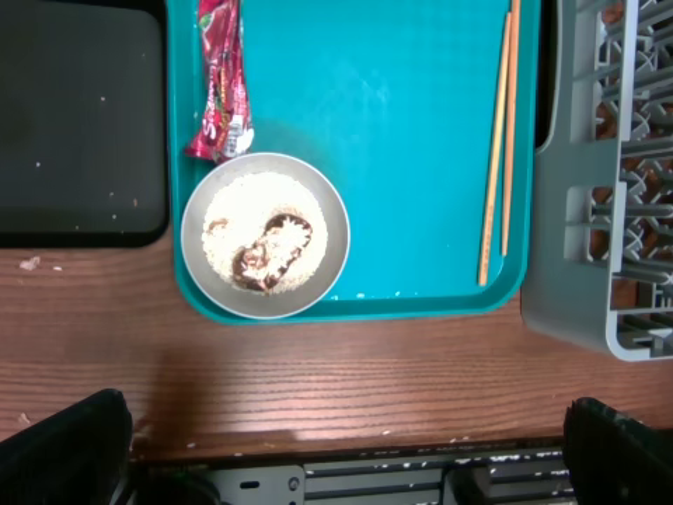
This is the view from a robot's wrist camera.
(1) Depth estimate for the surface at (651, 244), please. Tell me briefly.
Solution: Estimated at 43.5 cm.
(2) what depth is the surface at (369, 126) at
Tell me briefly.
Solution: It's 38.2 cm away.
(3) Checking: how far is the surface at (51, 129) from my camera right now? Tell me briefly.
Solution: Approximately 33.6 cm.
(4) Is it the surface at (362, 331) or the surface at (90, 434) that's closer to the camera? Tell me briefly.
Solution: The surface at (90, 434), I think.
(5) In this picture, how far from the camera is the surface at (428, 459)? Tell me briefly.
Solution: Around 40.1 cm.
